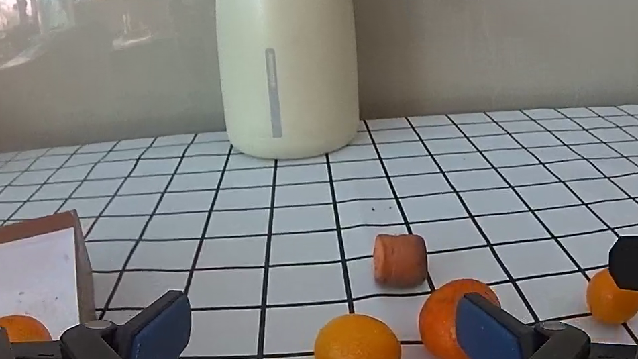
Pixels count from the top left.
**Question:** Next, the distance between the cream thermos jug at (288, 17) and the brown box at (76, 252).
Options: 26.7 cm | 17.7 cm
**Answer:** 26.7 cm

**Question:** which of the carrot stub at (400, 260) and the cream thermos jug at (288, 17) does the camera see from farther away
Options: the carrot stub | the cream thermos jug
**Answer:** the cream thermos jug

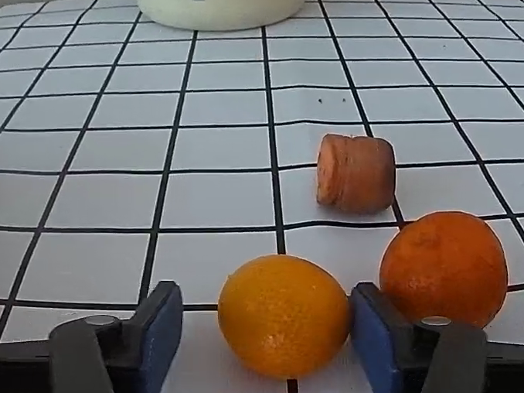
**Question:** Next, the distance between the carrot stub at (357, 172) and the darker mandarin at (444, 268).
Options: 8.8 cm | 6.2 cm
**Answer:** 6.2 cm

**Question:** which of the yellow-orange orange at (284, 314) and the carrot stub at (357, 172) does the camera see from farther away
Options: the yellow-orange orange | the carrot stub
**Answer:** the carrot stub

